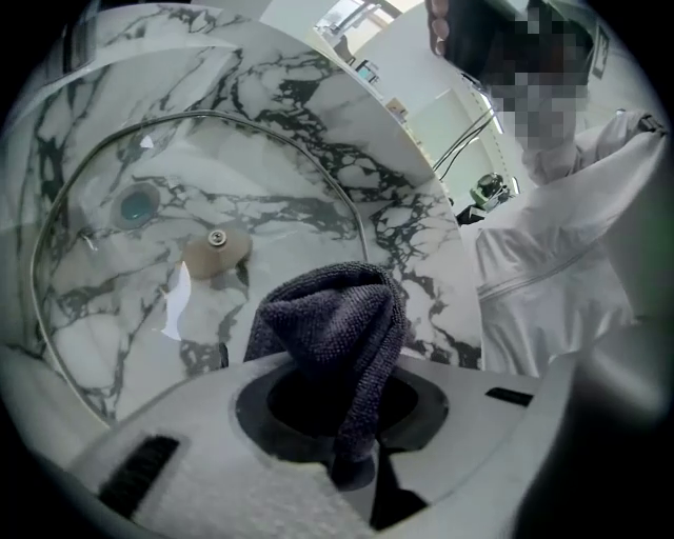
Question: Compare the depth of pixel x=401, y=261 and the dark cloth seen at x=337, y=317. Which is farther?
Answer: pixel x=401, y=261

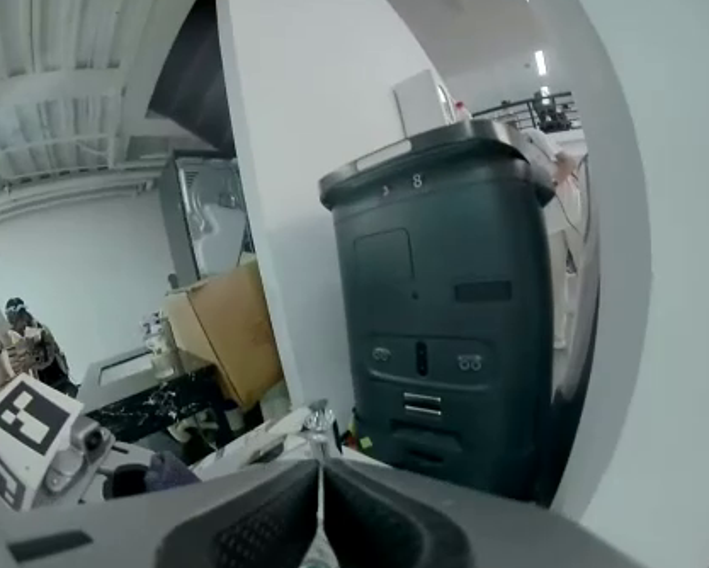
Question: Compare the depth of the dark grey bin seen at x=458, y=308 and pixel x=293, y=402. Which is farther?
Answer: pixel x=293, y=402

